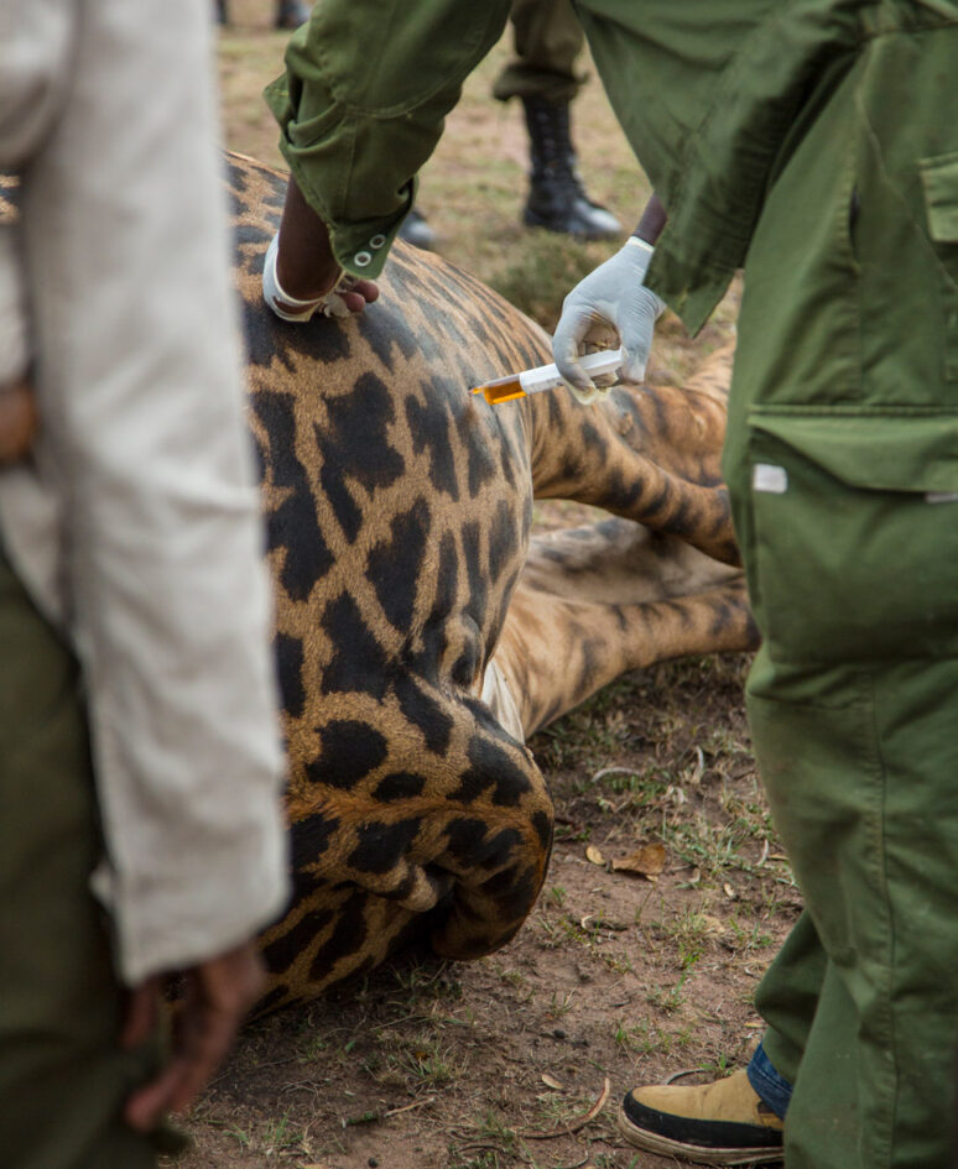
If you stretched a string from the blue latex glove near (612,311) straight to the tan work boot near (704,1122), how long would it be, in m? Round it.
0.8 m
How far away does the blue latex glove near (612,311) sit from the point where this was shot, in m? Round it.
2.1 m
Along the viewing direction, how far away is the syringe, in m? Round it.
2.2 m
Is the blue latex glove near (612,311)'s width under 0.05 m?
no
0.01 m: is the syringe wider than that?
yes
